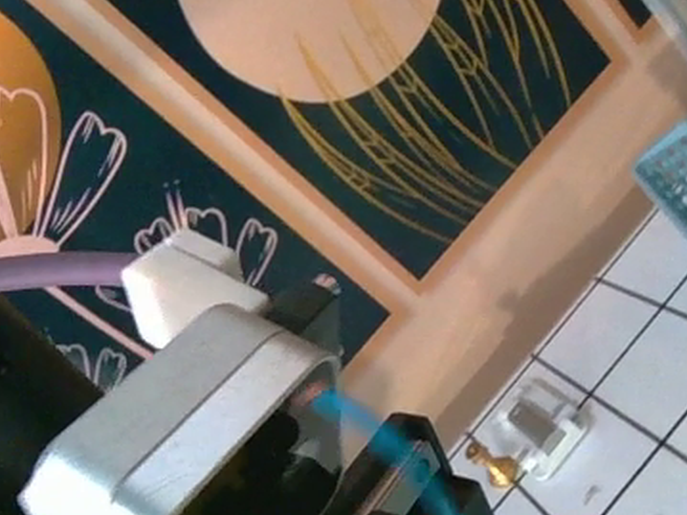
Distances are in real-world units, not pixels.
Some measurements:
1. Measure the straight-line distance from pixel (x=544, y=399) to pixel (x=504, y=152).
approx. 26.0 cm
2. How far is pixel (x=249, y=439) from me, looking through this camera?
approx. 12.2 cm
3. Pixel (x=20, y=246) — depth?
approx. 67.3 cm
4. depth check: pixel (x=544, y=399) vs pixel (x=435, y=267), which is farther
pixel (x=435, y=267)
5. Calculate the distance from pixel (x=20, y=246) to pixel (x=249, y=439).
approx. 61.0 cm
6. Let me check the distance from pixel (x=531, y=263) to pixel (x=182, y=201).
approx. 36.2 cm
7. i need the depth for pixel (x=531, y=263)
approx. 79.8 cm
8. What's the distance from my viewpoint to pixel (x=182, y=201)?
approx. 70.0 cm
